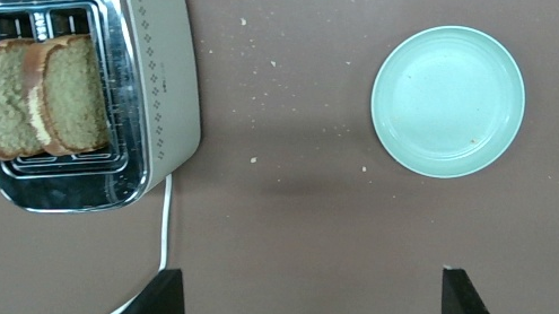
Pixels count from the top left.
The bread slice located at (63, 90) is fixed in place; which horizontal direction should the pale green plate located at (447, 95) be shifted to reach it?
left
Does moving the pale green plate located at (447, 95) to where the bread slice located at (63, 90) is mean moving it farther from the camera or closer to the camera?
closer
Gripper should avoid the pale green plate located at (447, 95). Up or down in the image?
down
